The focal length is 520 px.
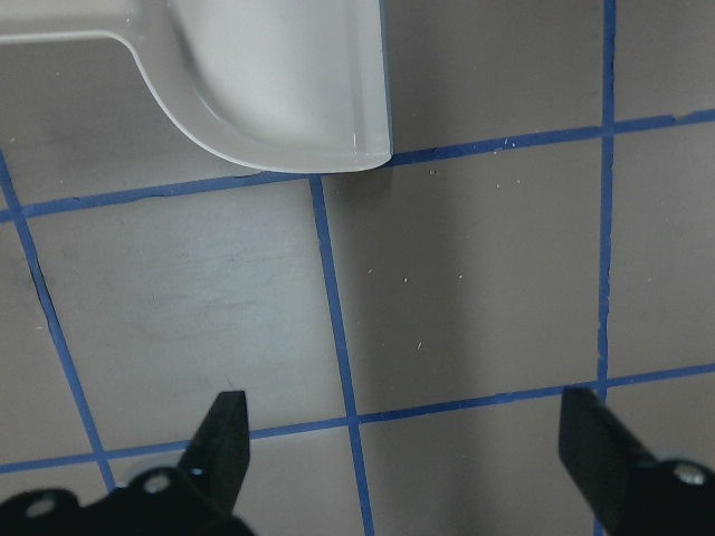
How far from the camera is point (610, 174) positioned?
0.432 meters

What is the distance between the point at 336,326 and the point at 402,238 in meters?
0.097

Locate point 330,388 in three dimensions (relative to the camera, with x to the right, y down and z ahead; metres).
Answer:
(-0.033, 0.111, 0.479)

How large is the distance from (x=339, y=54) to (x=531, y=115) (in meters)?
0.157

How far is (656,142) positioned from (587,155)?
0.190 feet

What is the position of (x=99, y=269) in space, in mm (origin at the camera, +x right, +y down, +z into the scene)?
(-220, 2, 432)

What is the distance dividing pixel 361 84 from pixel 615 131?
8.19 inches

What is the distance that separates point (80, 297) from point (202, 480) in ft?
1.284

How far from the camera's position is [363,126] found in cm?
40.5

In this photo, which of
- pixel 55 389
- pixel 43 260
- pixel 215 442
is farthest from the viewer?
pixel 55 389

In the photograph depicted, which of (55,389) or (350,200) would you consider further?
(55,389)

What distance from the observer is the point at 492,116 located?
41.2 cm

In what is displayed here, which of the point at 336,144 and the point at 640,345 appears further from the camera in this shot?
the point at 640,345

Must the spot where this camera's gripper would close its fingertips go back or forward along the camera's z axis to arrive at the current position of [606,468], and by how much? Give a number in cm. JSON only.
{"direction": "back", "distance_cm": 4.3}

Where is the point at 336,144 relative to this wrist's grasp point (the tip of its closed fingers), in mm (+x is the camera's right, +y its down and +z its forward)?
(-35, -134, 249)

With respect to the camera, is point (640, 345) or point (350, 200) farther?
point (640, 345)

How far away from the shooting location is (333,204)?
1.399 ft

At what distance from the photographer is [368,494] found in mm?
520

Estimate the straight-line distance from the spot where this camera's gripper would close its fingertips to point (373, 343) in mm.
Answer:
310

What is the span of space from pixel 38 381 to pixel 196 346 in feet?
0.472

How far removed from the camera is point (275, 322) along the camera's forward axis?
0.455m

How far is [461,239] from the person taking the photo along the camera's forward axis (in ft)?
1.450

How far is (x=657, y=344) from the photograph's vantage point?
19.11 inches

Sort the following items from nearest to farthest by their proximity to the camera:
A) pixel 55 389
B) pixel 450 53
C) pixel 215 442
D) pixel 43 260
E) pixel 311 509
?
pixel 215 442 < pixel 450 53 < pixel 43 260 < pixel 55 389 < pixel 311 509

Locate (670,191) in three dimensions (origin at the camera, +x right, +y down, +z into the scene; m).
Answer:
(0.257, -0.063, 0.440)

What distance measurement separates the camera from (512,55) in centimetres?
39.8

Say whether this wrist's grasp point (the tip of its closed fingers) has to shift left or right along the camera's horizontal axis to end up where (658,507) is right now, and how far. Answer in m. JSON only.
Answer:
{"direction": "right", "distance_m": 0.036}
